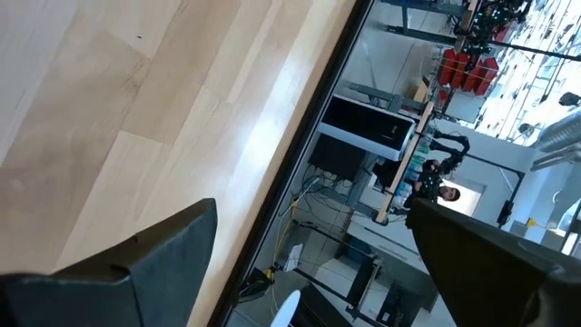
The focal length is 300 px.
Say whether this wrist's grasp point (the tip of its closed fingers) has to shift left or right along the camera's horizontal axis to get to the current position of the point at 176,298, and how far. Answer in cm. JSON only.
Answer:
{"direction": "left", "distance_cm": 4.0}

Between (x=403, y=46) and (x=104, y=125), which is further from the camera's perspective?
(x=403, y=46)

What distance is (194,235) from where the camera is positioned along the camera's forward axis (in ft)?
0.282

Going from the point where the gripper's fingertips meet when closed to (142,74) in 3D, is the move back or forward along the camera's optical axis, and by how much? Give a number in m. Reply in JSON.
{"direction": "forward", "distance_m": 0.075}

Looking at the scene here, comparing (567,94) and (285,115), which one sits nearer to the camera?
(285,115)

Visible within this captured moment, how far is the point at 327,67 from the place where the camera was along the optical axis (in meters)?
0.425

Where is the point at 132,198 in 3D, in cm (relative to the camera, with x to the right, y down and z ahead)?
(-11.2, 2.6, 21.3)

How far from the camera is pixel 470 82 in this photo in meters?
4.048

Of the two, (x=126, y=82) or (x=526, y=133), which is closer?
(x=126, y=82)

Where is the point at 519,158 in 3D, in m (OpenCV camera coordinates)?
(2.934, -0.050, 3.695)

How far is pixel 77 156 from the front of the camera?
16.8cm

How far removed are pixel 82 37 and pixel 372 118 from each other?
1.044m

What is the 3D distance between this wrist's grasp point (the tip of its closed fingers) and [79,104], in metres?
0.141

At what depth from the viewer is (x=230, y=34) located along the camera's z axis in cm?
23.5

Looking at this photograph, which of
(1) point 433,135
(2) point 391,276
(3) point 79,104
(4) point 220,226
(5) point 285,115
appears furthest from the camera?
(2) point 391,276

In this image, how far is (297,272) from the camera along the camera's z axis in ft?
11.910

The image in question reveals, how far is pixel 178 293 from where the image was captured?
0.256 feet

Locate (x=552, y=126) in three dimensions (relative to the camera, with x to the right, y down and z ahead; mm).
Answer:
(3231, -435, 3570)

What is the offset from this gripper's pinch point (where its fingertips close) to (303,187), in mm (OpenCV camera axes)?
(165, 249, 3056)

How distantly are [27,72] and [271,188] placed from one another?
0.309m

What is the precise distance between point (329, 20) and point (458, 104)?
4.528m

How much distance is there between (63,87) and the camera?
0.149 meters

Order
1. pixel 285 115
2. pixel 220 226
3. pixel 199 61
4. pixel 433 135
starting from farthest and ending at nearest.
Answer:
pixel 433 135 → pixel 285 115 → pixel 220 226 → pixel 199 61

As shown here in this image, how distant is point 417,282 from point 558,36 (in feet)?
10.785

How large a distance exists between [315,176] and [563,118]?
311.1 centimetres

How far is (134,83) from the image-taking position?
18.1 centimetres

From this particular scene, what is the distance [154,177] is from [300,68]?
0.218 m
